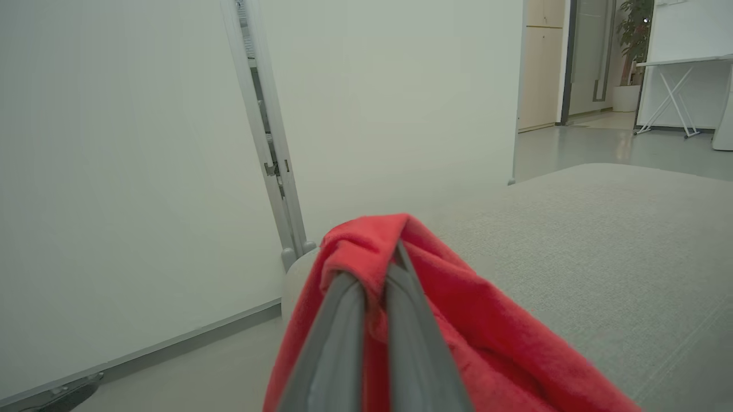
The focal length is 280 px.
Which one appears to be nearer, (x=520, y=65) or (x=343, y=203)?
(x=343, y=203)

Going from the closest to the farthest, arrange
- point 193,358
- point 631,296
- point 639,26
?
point 631,296 < point 193,358 < point 639,26

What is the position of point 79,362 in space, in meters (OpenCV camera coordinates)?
(-0.741, 0.403, 0.680)

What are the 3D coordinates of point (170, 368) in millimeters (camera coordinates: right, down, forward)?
(-539, 448, 751)

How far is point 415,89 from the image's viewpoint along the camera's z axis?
0.89 m

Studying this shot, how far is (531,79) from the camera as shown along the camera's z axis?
311.0 cm

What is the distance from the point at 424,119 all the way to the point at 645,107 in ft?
10.21

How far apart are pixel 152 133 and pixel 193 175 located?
12.7 cm

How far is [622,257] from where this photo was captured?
41.5cm

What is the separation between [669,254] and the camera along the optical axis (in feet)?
1.32

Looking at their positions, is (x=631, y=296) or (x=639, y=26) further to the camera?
(x=639, y=26)

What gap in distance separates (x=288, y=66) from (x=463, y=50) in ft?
1.93

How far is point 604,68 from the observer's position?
3538mm

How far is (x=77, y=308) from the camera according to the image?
0.65 m

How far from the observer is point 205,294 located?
78.0cm

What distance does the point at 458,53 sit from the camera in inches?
36.38

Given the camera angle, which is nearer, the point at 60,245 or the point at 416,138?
the point at 60,245

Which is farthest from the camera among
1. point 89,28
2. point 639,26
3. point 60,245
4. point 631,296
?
point 639,26

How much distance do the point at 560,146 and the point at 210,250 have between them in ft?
9.84

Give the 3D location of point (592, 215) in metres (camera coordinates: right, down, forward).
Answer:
(0.446, 0.018, 0.541)

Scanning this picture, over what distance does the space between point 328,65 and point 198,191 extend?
477 millimetres

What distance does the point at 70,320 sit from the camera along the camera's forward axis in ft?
2.12

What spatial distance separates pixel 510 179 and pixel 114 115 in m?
1.33
